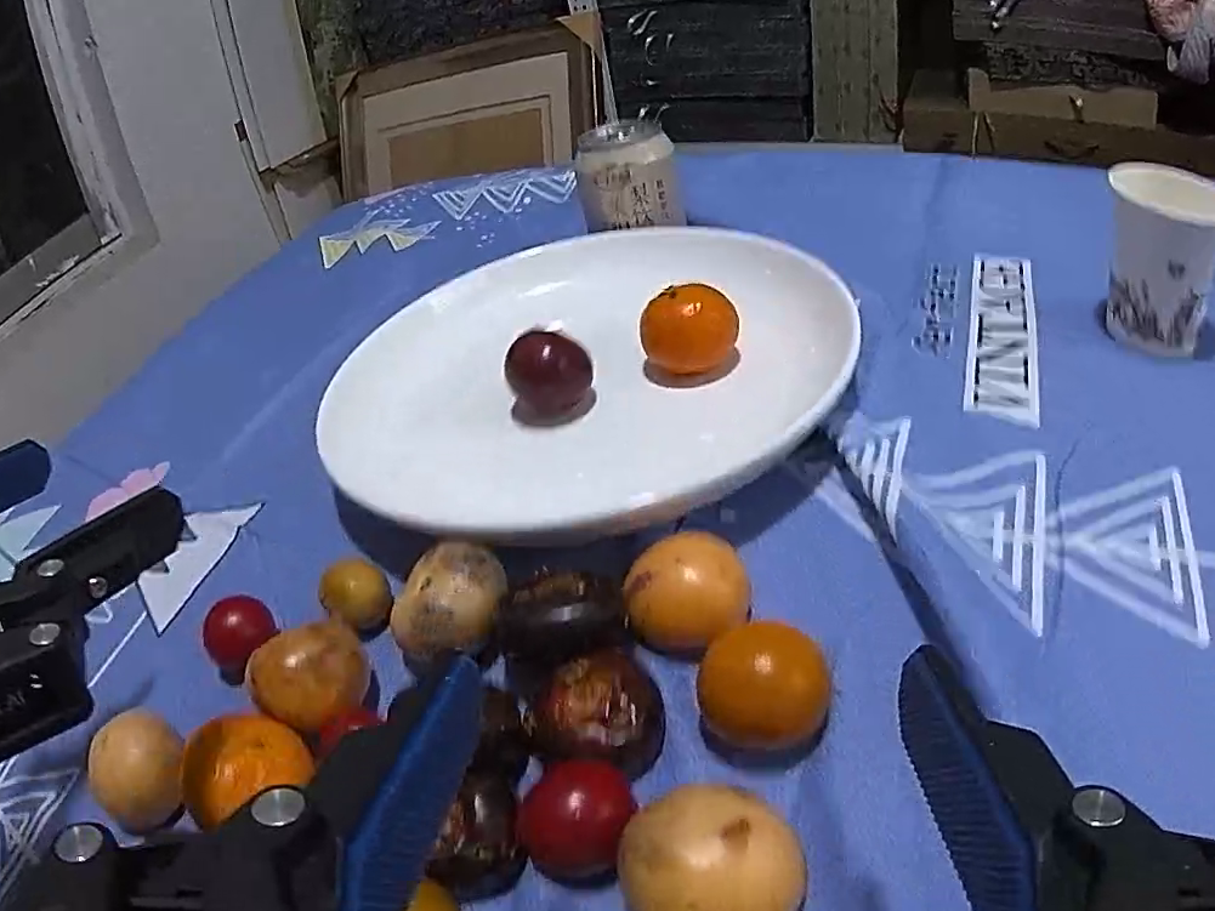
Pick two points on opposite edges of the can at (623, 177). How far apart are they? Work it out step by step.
Real span ≈ 6.0 cm
Endpoints: (578, 185), (675, 168)
Apparent span = √((675 - 578)² + (185 - 168)²) = 98 px
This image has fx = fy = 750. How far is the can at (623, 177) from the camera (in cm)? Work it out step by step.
Distance = focal length × real span / apparent span = 750 × 6.0 / 98 = 45.9 cm
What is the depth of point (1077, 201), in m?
0.469
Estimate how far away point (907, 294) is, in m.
0.394
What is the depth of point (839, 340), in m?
0.314
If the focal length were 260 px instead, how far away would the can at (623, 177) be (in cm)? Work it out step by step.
Distance = focal length × real span / apparent span = 260 × 6.0 / 98 = 15.9 cm
